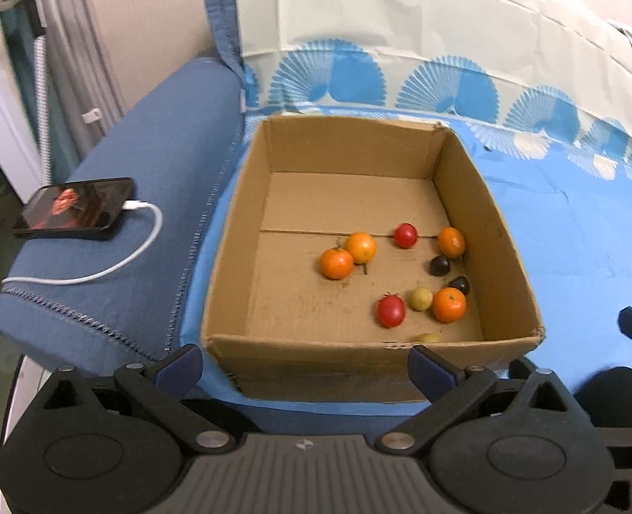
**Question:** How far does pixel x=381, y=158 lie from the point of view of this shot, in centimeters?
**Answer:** 46.7

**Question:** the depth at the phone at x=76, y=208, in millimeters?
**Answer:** 251

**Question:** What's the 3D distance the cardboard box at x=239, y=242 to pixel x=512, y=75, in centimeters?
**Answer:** 75.8

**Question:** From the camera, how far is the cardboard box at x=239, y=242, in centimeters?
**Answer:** 32.0

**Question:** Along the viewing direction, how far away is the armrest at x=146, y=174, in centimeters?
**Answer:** 32.0

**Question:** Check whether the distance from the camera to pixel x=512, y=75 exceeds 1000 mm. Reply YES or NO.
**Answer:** NO.

